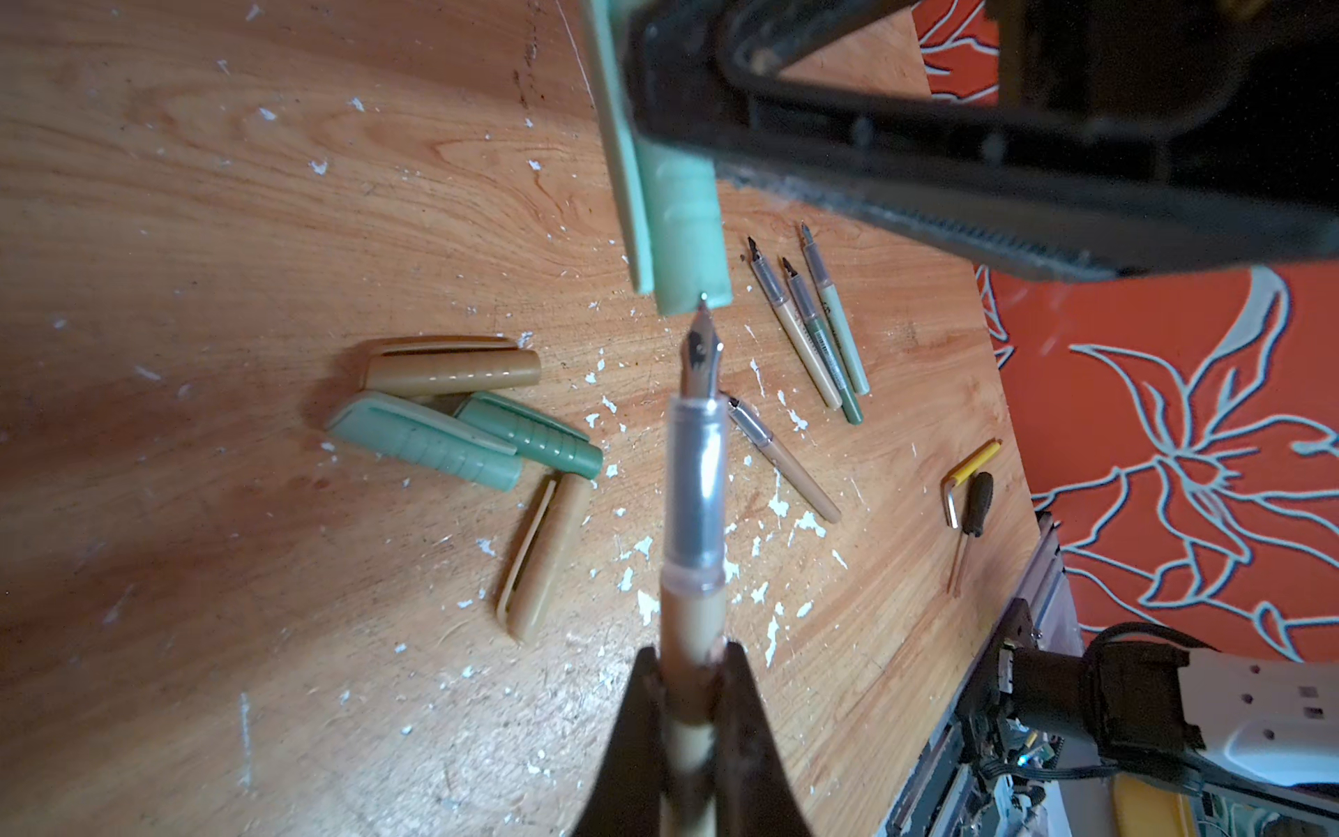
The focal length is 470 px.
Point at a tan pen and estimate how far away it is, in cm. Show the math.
Location: (774, 289)
Opposite edges: (748, 241), (838, 407)
Size in the image = sqrt((838 - 748)^2 + (407 - 241)^2) = 189 px
Real size: about 12.1 cm
Distance = focal length * real size / size in the image = 470 * 12.1 / 189 = 30.1 cm
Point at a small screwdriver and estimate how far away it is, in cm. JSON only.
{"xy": [983, 483], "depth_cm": 46.6}
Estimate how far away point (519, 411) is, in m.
0.18
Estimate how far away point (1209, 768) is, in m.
0.32
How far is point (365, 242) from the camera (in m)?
0.16
